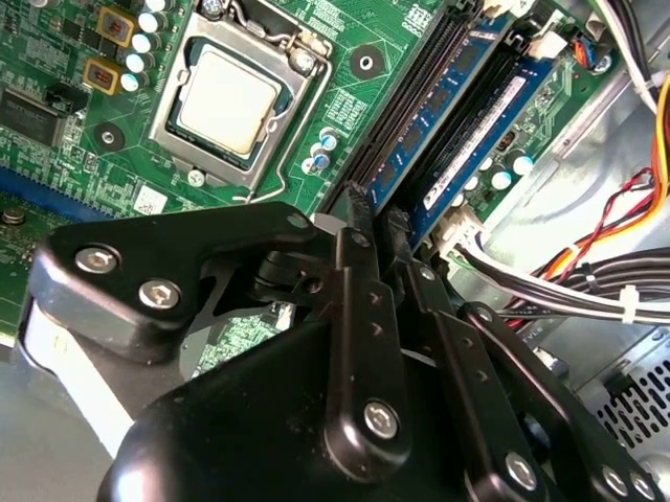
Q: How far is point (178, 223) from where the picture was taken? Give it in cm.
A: 9.1 cm
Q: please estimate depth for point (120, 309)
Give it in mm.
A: 67 mm
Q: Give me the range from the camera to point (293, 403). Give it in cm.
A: 6.7 cm
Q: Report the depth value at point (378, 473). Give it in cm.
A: 6.0 cm
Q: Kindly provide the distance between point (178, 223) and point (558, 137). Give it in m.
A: 0.150 m
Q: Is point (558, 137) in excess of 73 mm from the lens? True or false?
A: true
